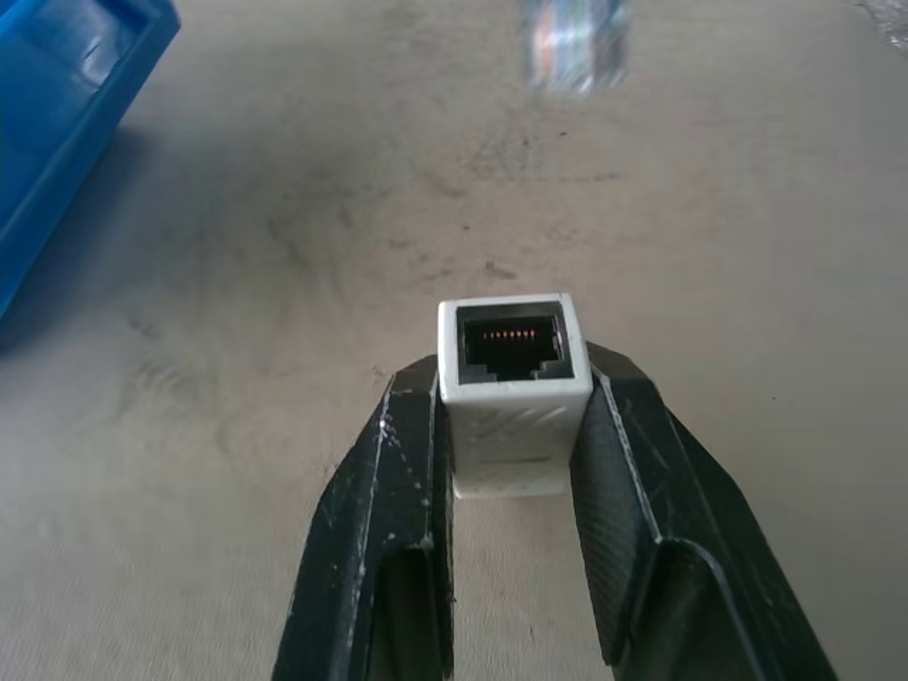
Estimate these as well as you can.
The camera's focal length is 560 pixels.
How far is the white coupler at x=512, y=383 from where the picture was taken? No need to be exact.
8 cm
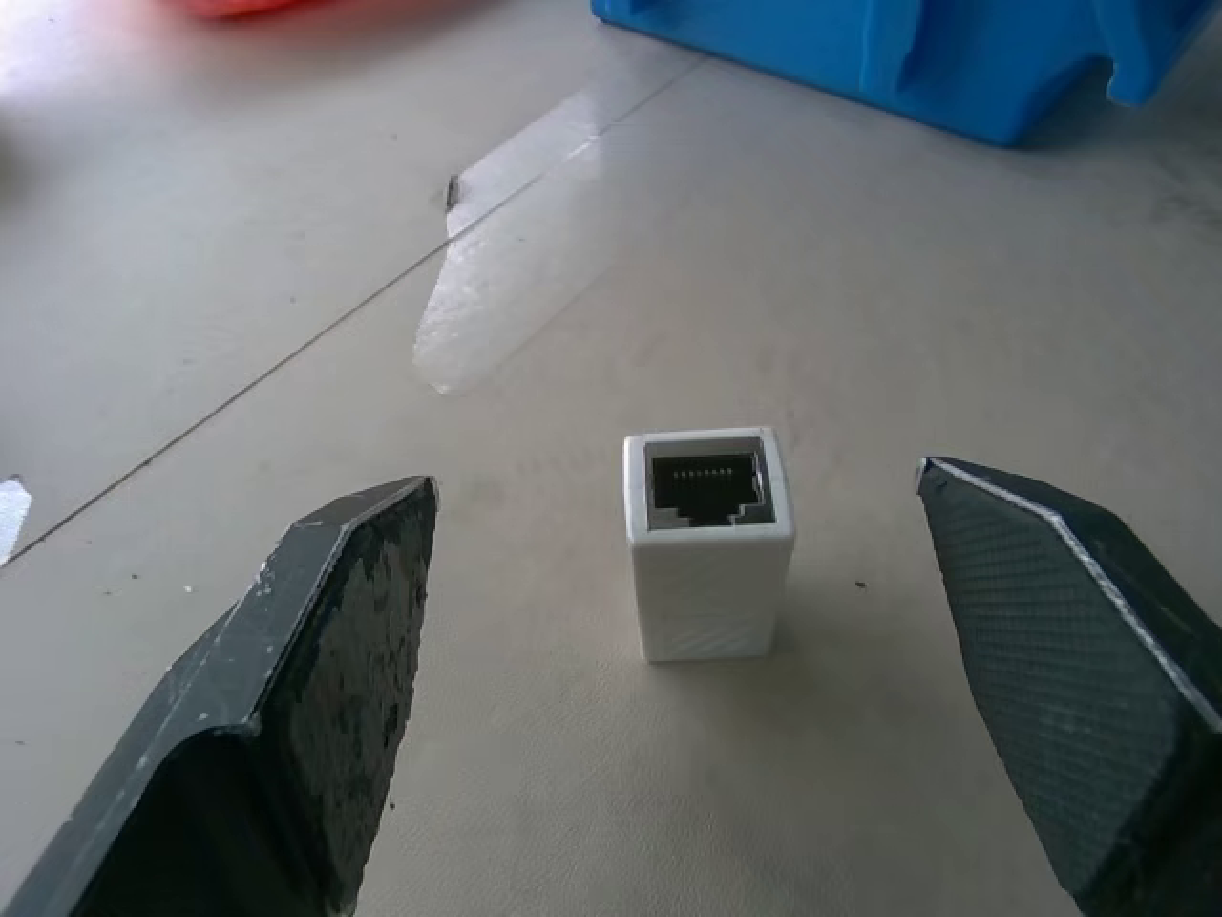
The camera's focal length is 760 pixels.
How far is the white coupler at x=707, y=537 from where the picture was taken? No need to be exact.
10 cm
